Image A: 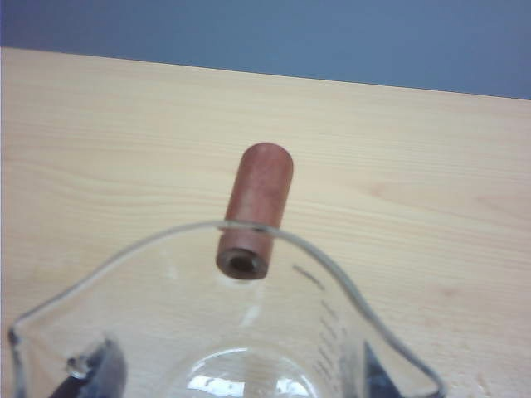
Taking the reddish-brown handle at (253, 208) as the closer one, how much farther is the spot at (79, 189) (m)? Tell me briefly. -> Depth difference is 0.131 m.
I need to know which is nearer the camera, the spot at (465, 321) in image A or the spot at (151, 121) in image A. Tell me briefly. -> That's the spot at (465, 321) in image A.
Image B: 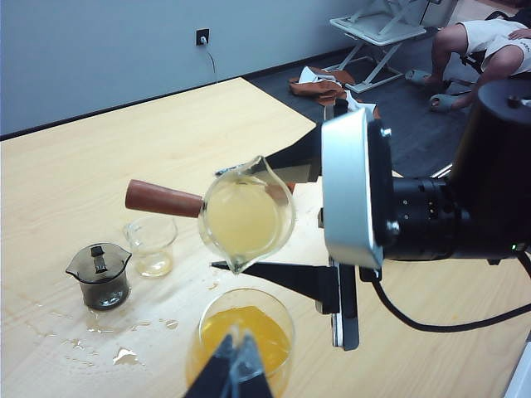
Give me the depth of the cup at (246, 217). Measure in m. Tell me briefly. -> Its depth is about 0.242 m.
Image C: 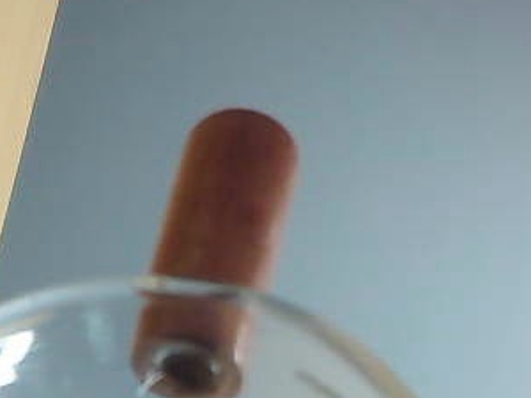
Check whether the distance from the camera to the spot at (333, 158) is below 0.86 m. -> No
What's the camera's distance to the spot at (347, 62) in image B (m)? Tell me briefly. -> About 3.302 m from the camera.
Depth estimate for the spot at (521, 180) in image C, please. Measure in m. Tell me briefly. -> It's 1.783 m away.
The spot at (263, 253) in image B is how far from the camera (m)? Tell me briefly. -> The spot at (263, 253) in image B sits about 0.236 m away.
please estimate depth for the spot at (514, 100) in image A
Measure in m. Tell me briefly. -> 0.388 m or so.
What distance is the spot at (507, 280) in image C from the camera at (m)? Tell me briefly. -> Roughly 1.685 m.
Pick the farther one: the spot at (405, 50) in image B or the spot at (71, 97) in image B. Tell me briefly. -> The spot at (405, 50) in image B is farther.
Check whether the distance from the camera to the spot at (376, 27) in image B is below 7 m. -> Yes
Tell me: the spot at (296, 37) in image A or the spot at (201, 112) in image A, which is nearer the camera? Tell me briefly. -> The spot at (201, 112) in image A is closest.
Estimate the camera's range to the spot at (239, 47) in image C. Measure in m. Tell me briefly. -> It's about 2.073 m away.
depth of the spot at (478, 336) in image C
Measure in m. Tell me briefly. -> Its depth is about 1.637 m.
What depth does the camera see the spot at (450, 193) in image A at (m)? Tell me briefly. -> The spot at (450, 193) in image A sits about 0.251 m away.
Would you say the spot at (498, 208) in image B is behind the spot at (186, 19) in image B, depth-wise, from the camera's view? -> No
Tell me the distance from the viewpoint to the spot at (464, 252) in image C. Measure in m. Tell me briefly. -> Around 1.724 m.
